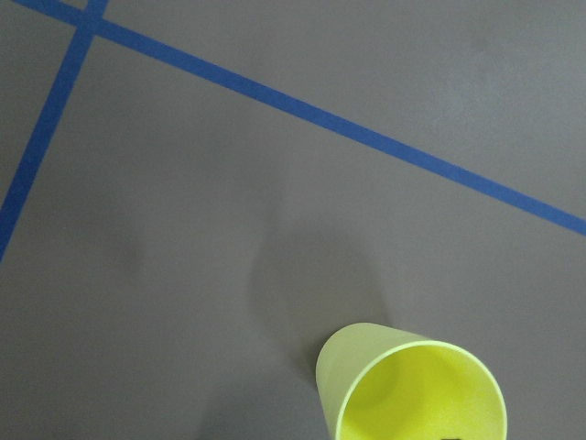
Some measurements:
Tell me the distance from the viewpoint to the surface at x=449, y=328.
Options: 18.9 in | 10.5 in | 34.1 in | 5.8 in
10.5 in
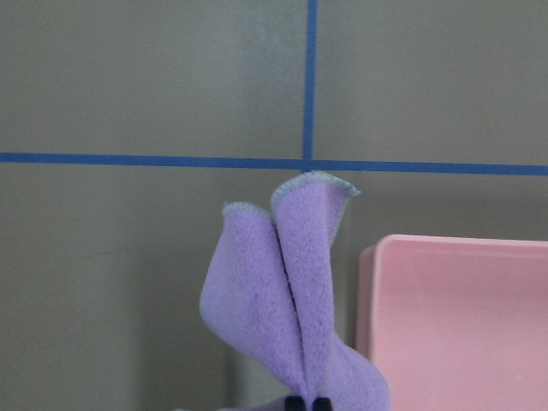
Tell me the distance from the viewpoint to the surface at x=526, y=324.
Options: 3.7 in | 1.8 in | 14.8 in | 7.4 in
14.8 in
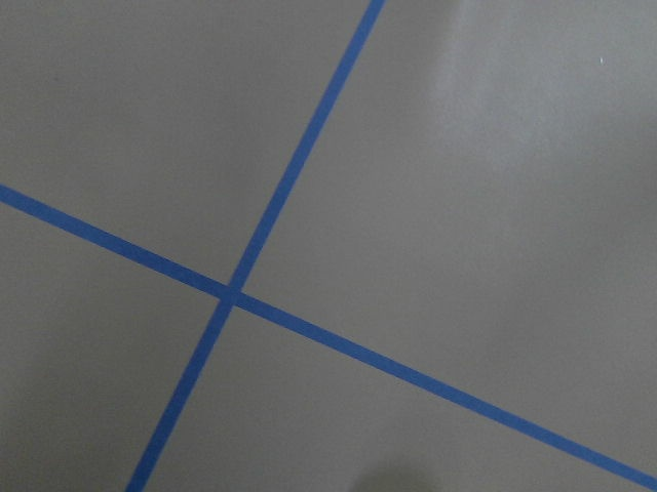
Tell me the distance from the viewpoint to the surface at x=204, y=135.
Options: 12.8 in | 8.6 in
12.8 in
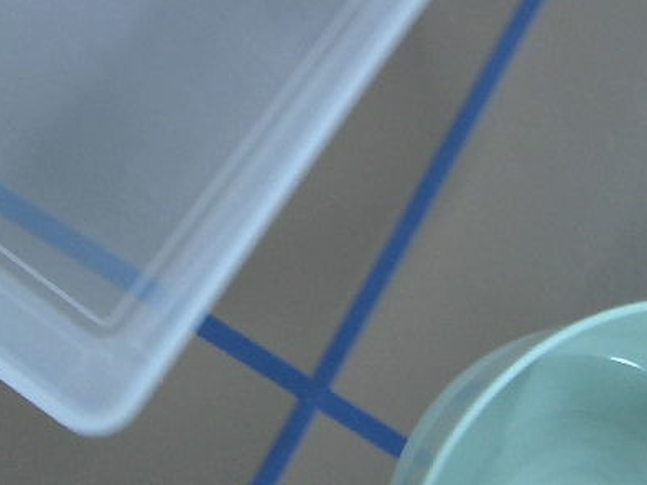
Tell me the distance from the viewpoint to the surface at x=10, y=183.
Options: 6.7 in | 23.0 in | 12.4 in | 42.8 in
12.4 in
